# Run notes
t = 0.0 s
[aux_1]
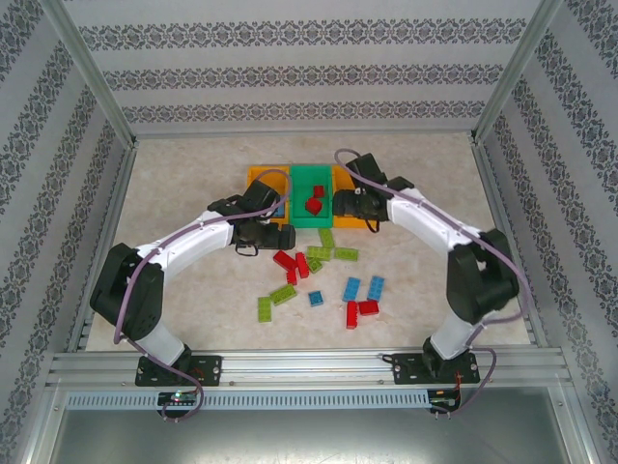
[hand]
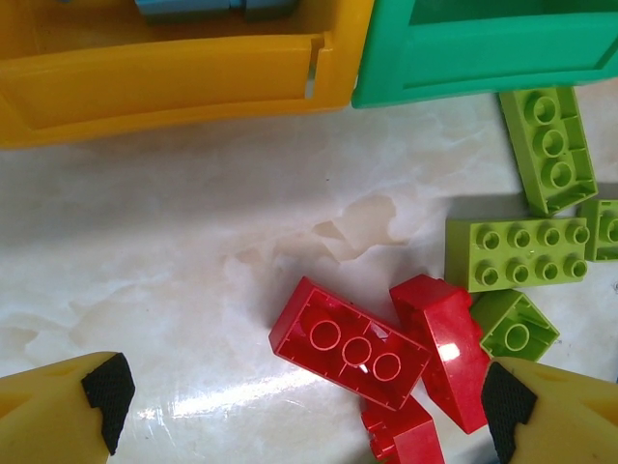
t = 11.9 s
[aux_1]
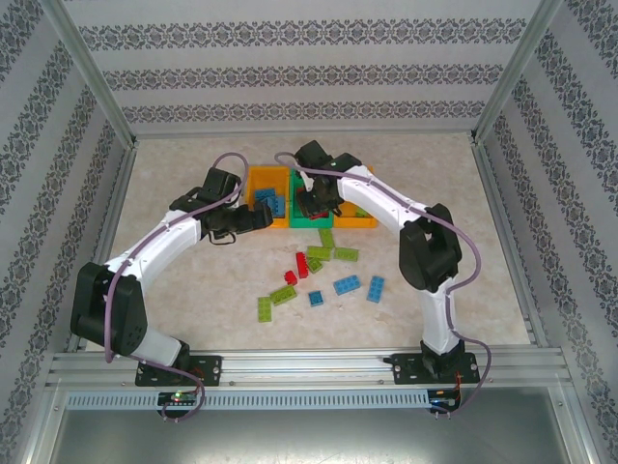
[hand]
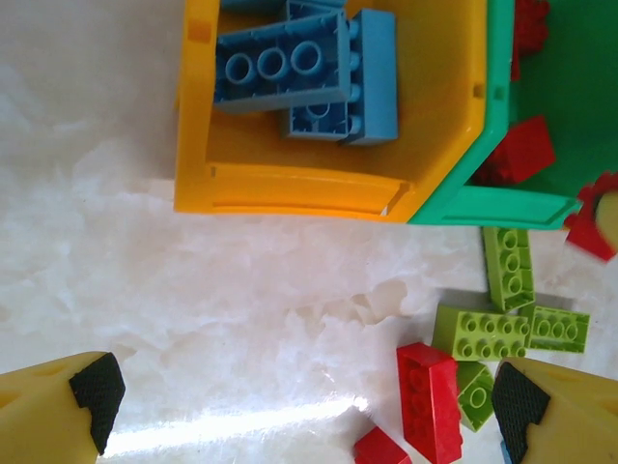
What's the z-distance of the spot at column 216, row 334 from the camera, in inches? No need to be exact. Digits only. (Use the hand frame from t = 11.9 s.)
8
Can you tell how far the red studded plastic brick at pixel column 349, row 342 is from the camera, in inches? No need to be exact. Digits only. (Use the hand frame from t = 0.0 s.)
6
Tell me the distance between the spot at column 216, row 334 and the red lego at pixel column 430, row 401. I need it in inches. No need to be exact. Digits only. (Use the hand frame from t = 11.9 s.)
5
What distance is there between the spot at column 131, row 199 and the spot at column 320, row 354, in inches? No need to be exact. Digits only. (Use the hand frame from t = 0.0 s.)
4
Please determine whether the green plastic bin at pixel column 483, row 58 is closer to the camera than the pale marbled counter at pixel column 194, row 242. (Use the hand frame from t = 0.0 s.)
Yes.
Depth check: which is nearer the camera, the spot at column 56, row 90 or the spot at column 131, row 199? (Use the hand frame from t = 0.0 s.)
spot at column 56, row 90
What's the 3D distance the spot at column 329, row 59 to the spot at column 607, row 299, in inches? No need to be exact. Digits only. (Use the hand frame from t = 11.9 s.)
13
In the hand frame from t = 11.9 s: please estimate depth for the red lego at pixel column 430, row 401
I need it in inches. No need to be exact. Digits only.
9
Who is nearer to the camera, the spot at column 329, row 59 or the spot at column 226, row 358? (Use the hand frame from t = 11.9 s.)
spot at column 329, row 59
